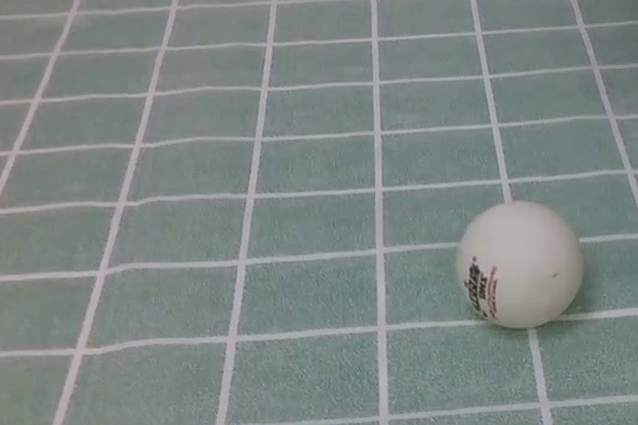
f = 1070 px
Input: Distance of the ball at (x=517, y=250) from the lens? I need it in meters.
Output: around 0.314 m
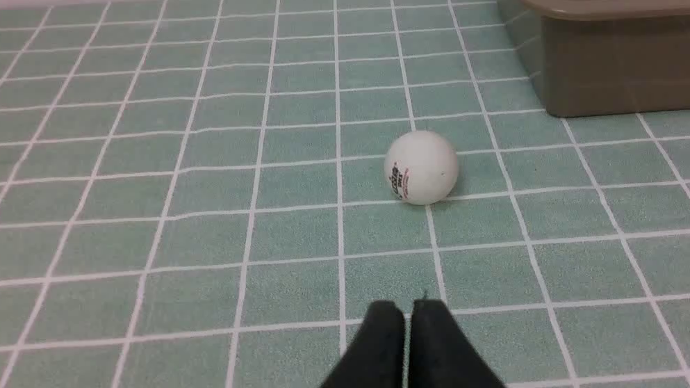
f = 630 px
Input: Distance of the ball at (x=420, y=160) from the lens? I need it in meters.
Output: around 0.314 m
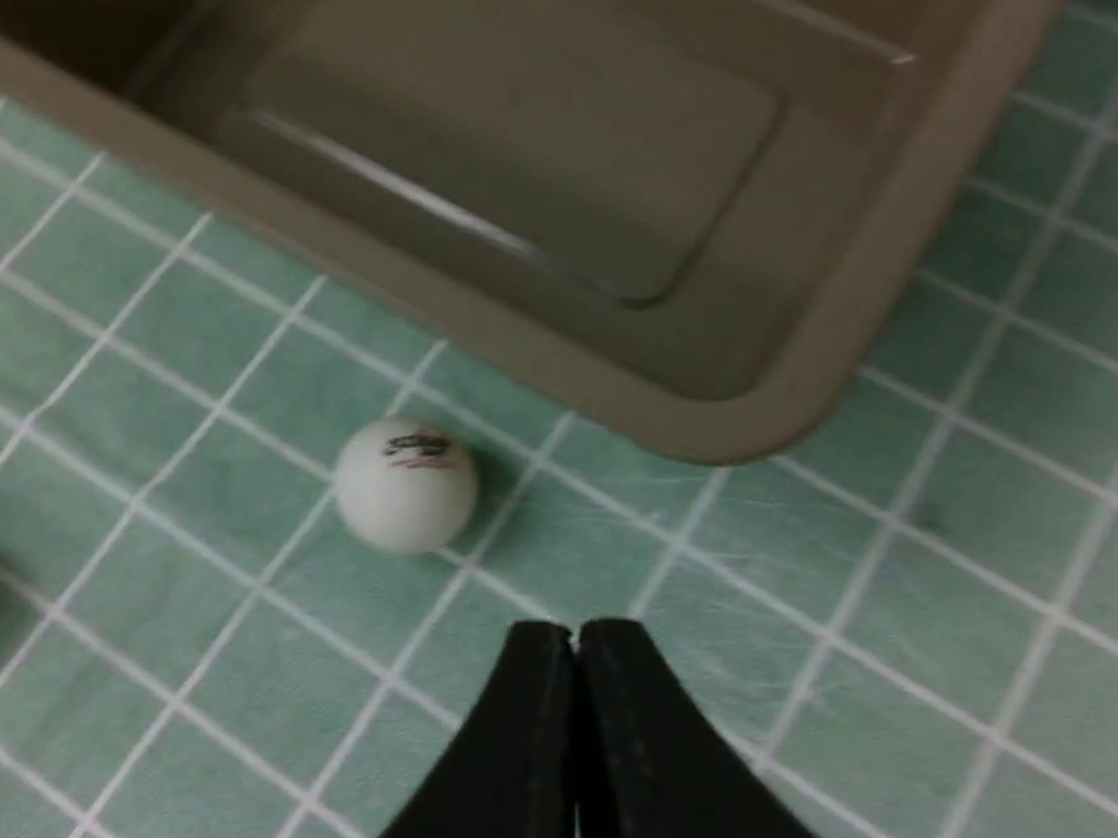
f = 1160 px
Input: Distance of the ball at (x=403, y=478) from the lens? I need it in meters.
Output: around 0.257 m
